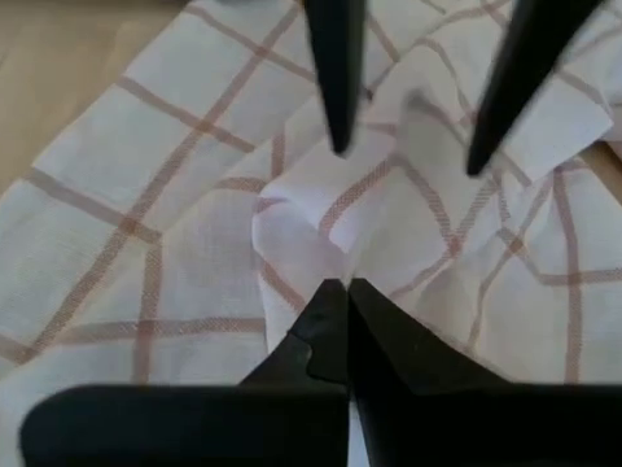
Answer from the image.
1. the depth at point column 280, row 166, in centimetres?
about 21.1cm
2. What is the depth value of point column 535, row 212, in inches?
about 9.5in
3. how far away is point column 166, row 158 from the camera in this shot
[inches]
about 8.1in
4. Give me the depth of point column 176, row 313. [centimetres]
about 17.9cm
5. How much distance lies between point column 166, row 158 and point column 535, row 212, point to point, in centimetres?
about 20.4cm
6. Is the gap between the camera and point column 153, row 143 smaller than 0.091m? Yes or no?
no
